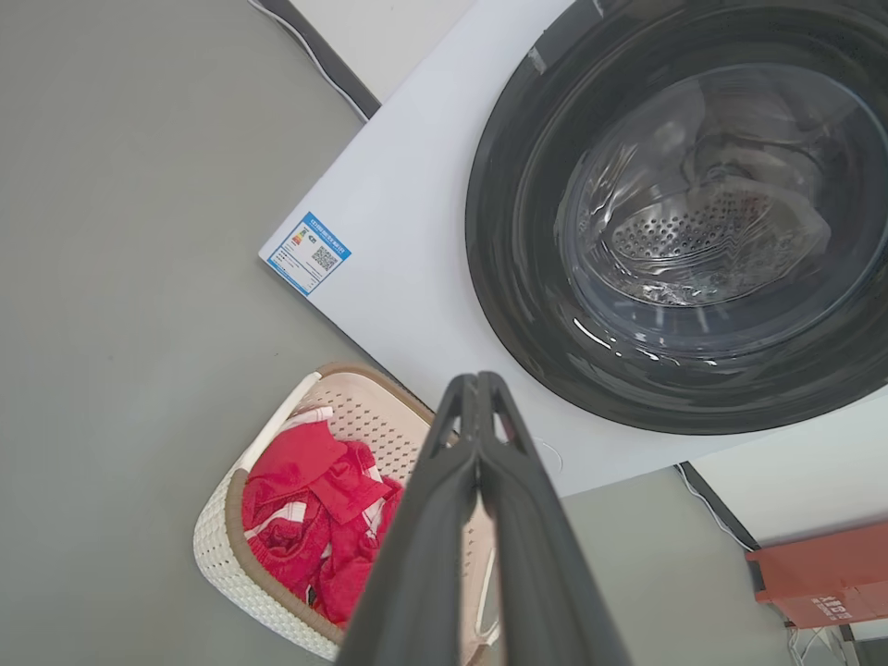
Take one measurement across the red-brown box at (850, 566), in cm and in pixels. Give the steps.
Real span: about 32.9 cm
Edges: (845, 530), (859, 621)
Span in pixels = sqrt((859 - 845)^2 + (621 - 530)^2) = 92 px
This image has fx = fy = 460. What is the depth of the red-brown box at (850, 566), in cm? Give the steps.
Distance = focal length * real span / span in pixels = 460 * 32.9 / 92 = 164.5 cm
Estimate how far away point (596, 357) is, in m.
0.566
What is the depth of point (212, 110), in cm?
72.0
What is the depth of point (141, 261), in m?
0.532
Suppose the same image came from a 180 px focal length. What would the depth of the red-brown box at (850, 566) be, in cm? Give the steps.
Distance = focal length * real span / span in pixels = 180 * 32.9 / 92 = 64.4 cm
